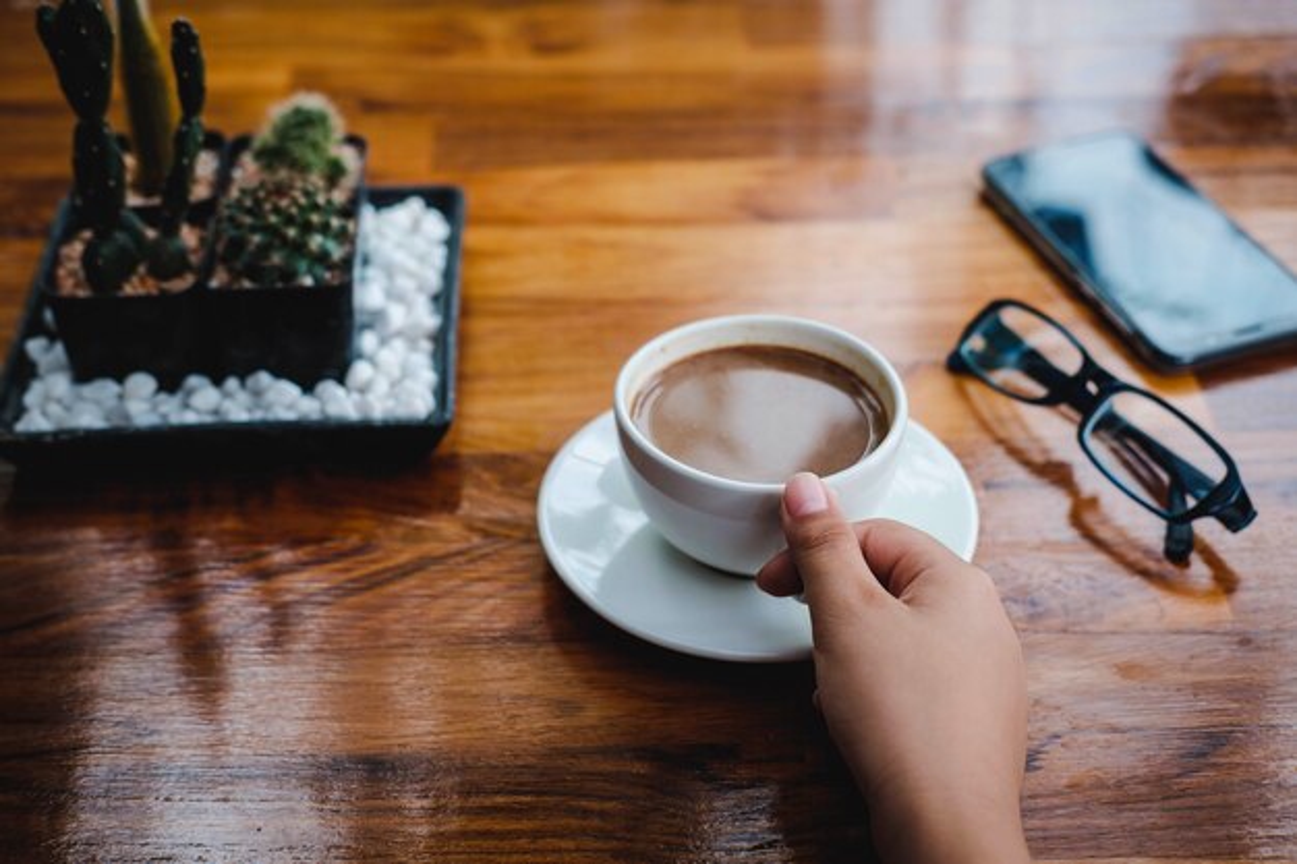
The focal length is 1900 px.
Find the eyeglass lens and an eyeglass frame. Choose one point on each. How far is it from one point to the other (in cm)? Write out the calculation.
Eyeglass lens: at (1153, 452), depth ≈ 70.2 cm
Eyeglass frame: at (1103, 394), depth ≈ 71.2 cm
Gap in the image plane ≈ 2.7 cm
Depth gap = 71.2 − 70.2 = 1.0 cm
Total distance = √(gap in the image plane² + depth gap²) = √(2.7² + 1.0²) = 2.9 cm
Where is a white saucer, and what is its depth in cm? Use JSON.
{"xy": [695, 589], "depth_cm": 63.0}
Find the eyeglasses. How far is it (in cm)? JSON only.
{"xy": [1109, 421], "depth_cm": 71.7}
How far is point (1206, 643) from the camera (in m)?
0.64
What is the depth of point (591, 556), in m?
0.65
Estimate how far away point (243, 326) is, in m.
0.71
